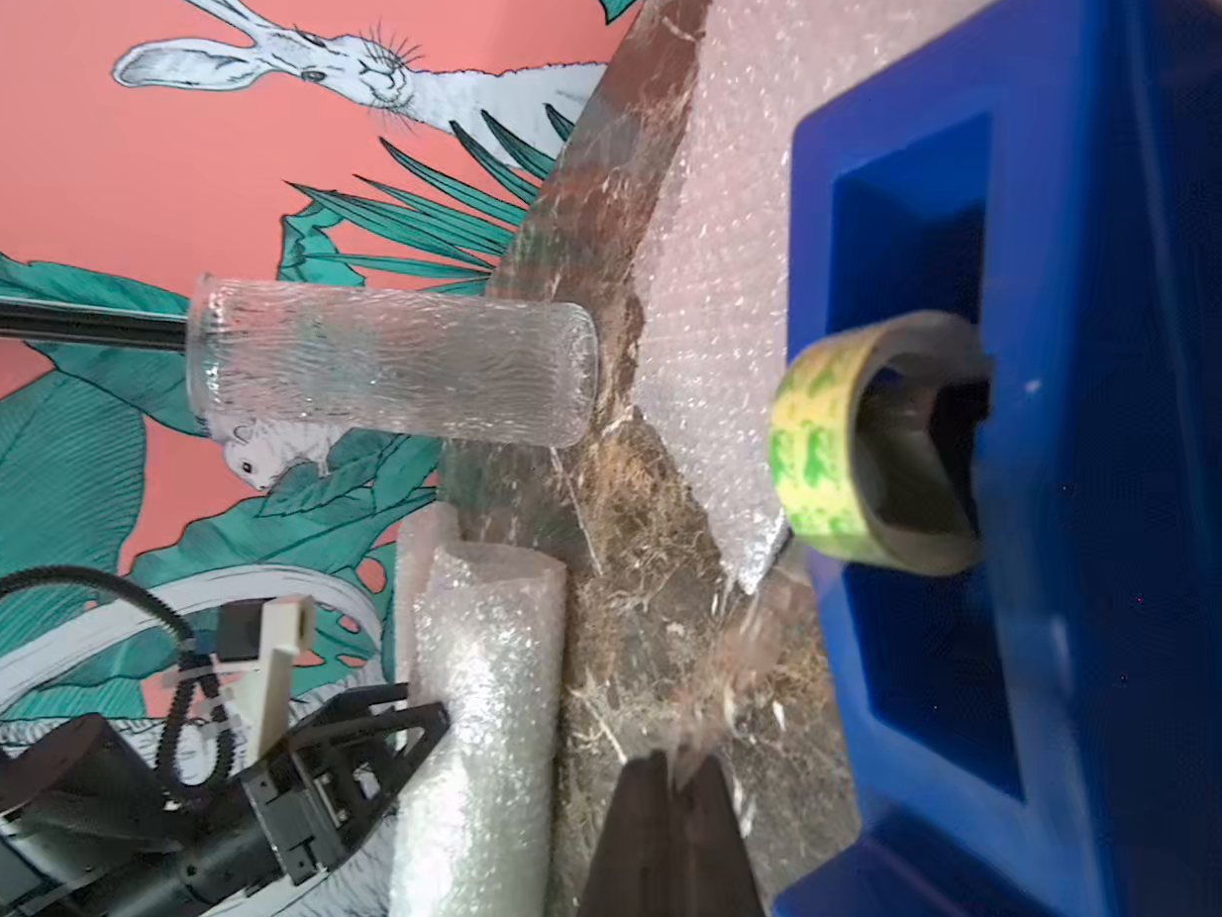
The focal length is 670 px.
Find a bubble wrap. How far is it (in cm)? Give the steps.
Position in the image: (486, 615)
Opposite edges: (424, 765), (550, 776)
Span in the image = √((550 − 424)² + (776 − 765)²) = 126 px
Physical span ≈ 7.3 cm
Distance = focal length × physical span / span in the image = 670 × 7.3 / 126 = 38.8 cm
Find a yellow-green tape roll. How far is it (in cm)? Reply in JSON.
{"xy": [850, 458], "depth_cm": 9.2}
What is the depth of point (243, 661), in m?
0.39
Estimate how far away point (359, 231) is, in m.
0.66
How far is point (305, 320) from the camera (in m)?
0.33
